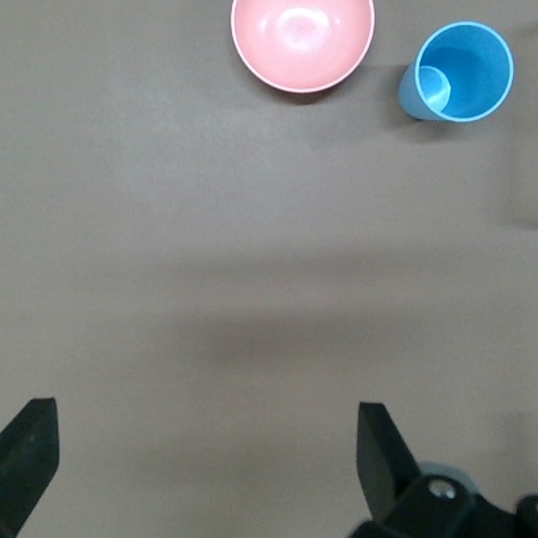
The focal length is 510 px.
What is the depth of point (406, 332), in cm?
56.3
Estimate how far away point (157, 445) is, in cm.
58.2
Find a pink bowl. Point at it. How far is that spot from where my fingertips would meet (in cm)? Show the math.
Where the fingertips would meet: at (212, 413), depth ≈ 16.4 cm
Pink bowl: at (302, 11), depth ≈ 51.9 cm
Ahead = object depth - fingertip depth = 51.9 - 16.4 = 35.5 cm
Right of the fingertips ≈ 6.9 cm
Down from the fingertips ≈ -28.0 cm
Distance = √(ahead² + right² + down²) = √(35.5² + 6.9² + (-28.0)²) = 45.7 cm
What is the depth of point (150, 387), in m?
0.576
